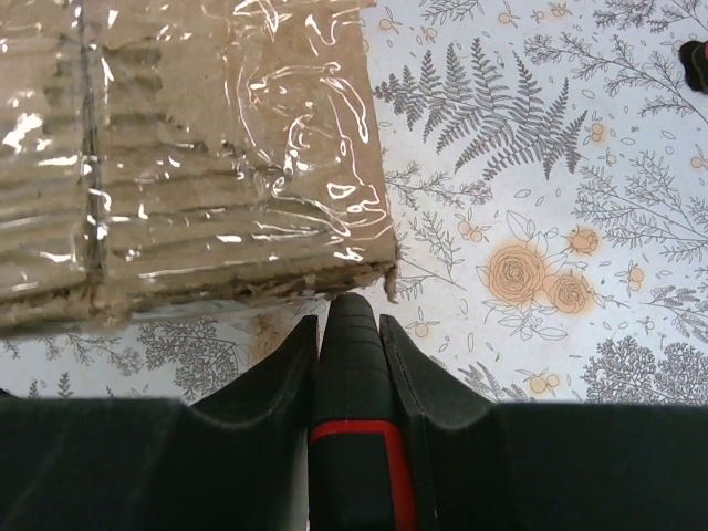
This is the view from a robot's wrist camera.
Report the depth value at the spot at (x=519, y=146). Roughly is fine. Use a full sentence.
Answer: Along the camera's viewing axis, the spot at (x=519, y=146) is 310mm out.
Report the depth value at the spot at (x=287, y=360). Roughly is fine. Use a full sentence.
Answer: Along the camera's viewing axis, the spot at (x=287, y=360) is 102mm out.
Report the depth value at the spot at (x=555, y=389). Roughly is fine. Use a full sentence.
Answer: Along the camera's viewing axis, the spot at (x=555, y=389) is 298mm out.
